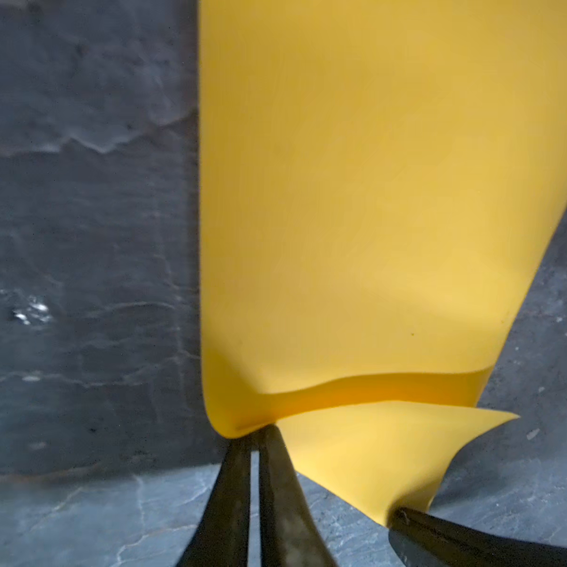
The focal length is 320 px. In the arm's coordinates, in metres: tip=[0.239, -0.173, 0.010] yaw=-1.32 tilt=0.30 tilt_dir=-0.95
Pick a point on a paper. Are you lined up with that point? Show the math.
Paper: at (399, 126)
Going straight down, the gripper lands at: (248, 444)
Offset right in the image ≈ 0.031 m
Offset up in the image ≈ 0.083 m
Image right, in the arm's axes = (cos(yaw), sin(yaw)) = (cos(-1.32), sin(-1.32)) = (0.248, -0.969)
Image up, in the arm's axes = (-sin(yaw), cos(yaw)) = (0.969, 0.248)
Move = offset right × image right + offset up × image up = 0.031 × (0.248, -0.969) + 0.083 × (0.969, 0.248) = (0.088, -0.009) m
Target = tip + move = (0.239, -0.173) + (0.088, -0.009) = (0.327, -0.182) m
Distance to move = √(0.088² + (-0.009)²) = 0.088 m
Lined up (within 0.02 m)? 0.088 ≥ 0.02, so no
